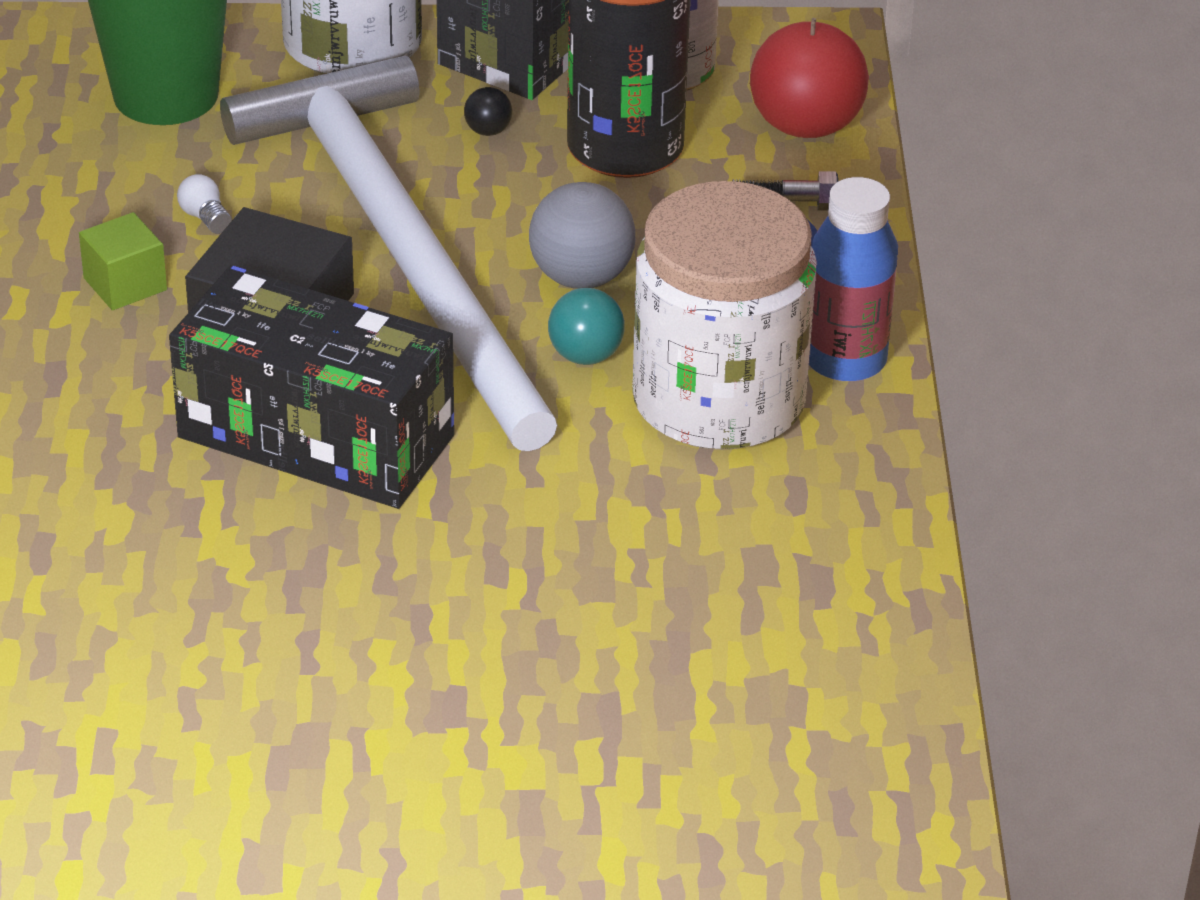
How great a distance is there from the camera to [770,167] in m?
1.849

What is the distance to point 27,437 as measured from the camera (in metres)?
1.665

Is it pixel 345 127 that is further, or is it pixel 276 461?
pixel 345 127

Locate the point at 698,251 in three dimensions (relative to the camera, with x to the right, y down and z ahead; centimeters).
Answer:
(4.8, -9.7, 160.9)

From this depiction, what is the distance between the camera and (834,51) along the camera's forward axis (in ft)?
6.015

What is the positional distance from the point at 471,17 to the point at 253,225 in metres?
0.223

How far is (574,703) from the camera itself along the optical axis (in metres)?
1.531

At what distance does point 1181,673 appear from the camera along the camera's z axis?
2.827m

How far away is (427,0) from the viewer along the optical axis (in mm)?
3581

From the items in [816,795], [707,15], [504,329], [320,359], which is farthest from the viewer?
[707,15]

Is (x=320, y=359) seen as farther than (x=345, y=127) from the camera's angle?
No

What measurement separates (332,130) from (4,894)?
55.0cm

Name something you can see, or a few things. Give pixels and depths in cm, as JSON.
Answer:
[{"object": "ball", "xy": [586, 326], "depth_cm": 168.8}, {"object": "block", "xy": [123, 261], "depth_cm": 172.5}]

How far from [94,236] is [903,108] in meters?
1.823

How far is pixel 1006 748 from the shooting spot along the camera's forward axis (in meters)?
2.757

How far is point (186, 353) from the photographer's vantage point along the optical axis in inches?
63.95

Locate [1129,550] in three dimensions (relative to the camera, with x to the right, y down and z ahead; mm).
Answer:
(472, 90, 2943)

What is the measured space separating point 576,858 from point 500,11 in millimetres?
592
